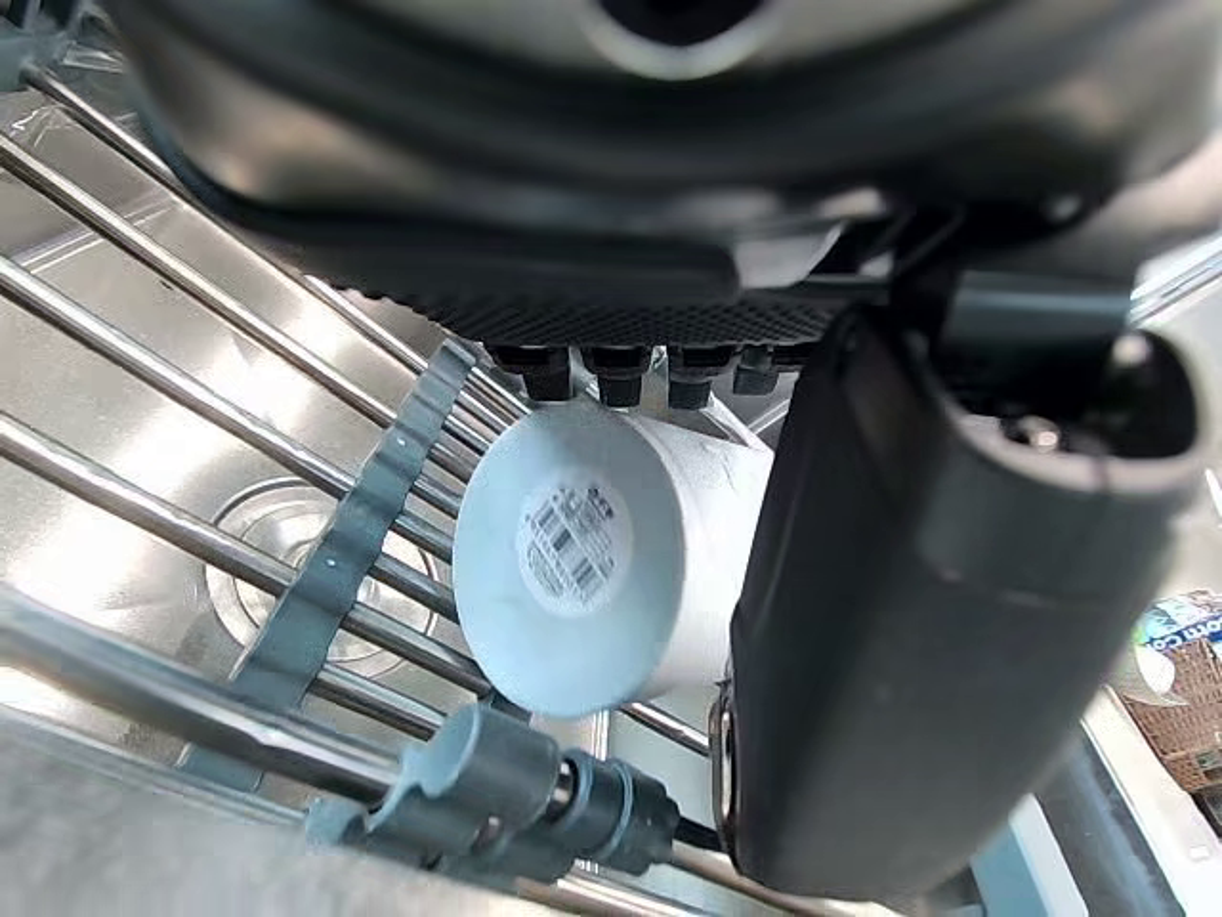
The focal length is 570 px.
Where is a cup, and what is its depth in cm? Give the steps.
Pixel: (604, 533)
Edges: (564, 714), (631, 416)
Size in pixels = sqrt((631 - 564)^2 + (714 - 416)^2) = 305 px
Real size ≈ 5.8 cm
Depth = focal length * real size / size in pixels = 570 * 5.8 / 305 = 10.8 cm
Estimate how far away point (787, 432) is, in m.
0.060
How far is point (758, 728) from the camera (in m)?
0.062
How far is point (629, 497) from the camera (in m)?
0.112
